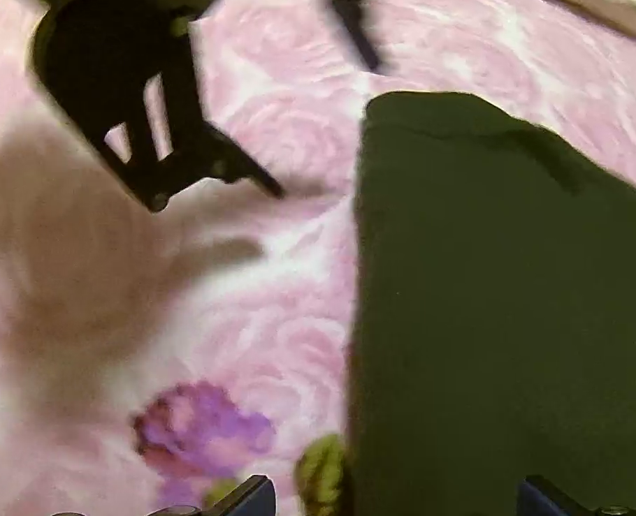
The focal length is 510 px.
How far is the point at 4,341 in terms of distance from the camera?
0.741 ft

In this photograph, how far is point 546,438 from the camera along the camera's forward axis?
217 mm

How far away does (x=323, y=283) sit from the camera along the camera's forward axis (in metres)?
0.273

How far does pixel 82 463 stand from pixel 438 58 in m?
0.395

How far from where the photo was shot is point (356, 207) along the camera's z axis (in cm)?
30.4

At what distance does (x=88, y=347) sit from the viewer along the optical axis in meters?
0.233

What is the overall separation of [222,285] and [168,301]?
0.029 meters

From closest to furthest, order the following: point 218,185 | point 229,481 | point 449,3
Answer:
point 229,481, point 218,185, point 449,3

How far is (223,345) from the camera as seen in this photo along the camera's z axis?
24.6cm

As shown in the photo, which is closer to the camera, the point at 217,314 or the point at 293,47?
the point at 217,314

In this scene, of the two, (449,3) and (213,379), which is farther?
(449,3)

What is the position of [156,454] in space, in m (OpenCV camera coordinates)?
(-0.074, 0.084, 0.212)

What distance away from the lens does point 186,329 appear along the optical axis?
24.7 centimetres

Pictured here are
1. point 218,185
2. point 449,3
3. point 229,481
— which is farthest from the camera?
point 449,3

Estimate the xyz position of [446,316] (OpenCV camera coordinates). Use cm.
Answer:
(6.3, 2.8, 25.1)

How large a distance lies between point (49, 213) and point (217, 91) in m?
0.136

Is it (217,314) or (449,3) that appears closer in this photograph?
(217,314)

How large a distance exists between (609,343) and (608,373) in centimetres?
1.8

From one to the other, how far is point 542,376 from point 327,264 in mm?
126

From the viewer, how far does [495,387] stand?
0.231 m

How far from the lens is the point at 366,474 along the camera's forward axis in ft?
0.706

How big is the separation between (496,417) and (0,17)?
48.4cm

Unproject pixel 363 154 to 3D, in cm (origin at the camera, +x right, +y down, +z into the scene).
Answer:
(2.7, -6.4, 31.8)
